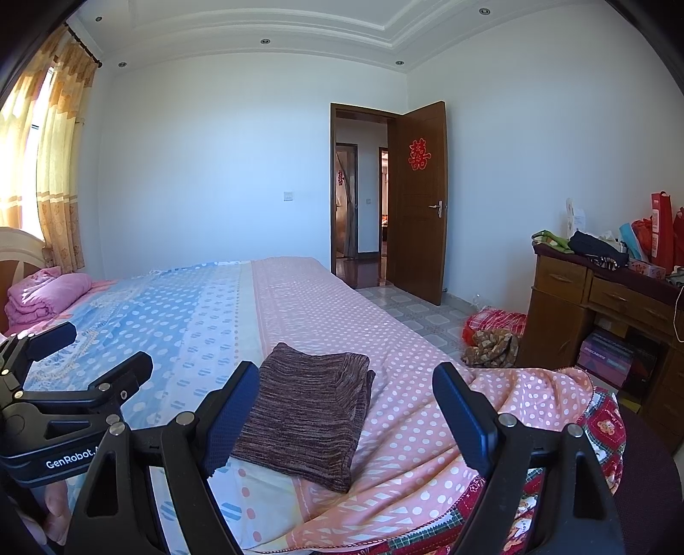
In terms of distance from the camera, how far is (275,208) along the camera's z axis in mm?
2393

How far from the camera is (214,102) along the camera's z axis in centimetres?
181.8

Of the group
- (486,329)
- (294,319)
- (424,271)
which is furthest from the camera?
(424,271)

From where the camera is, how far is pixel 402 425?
0.351 metres

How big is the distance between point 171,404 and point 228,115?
8.551ft

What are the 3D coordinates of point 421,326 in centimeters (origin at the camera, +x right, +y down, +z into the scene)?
(61.3, 26.2, 204.3)

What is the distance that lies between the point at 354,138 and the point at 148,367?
4651 mm

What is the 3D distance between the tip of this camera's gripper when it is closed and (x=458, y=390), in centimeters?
5.7

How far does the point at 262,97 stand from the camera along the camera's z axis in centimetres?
197.7

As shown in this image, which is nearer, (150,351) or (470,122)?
(150,351)

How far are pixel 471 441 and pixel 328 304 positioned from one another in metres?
0.800

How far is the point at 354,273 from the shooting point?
12.946 feet

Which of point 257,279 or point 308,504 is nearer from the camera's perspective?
point 308,504

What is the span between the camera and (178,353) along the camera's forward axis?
21.56 inches

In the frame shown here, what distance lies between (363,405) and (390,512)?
0.193 m

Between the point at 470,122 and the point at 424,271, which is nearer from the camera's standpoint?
the point at 470,122

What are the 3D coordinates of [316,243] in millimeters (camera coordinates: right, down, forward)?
(-286, -509, 2639)

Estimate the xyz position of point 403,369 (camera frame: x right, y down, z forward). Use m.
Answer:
(0.119, 0.154, 0.512)

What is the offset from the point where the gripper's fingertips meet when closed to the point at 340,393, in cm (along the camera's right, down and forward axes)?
(-0.8, 12.5, 27.5)

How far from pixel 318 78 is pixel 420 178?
1.572m

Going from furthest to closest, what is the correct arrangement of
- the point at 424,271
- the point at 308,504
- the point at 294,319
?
the point at 424,271 > the point at 294,319 > the point at 308,504

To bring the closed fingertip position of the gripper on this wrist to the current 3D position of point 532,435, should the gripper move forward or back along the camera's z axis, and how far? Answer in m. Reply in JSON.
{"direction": "back", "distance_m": 0.064}

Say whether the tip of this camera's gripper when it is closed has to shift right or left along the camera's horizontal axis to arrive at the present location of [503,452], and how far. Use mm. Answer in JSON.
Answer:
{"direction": "right", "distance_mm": 49}

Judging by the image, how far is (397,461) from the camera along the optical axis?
289 mm

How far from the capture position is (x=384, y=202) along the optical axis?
15.075 ft

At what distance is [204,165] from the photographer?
6.590ft

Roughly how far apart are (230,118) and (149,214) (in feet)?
3.969
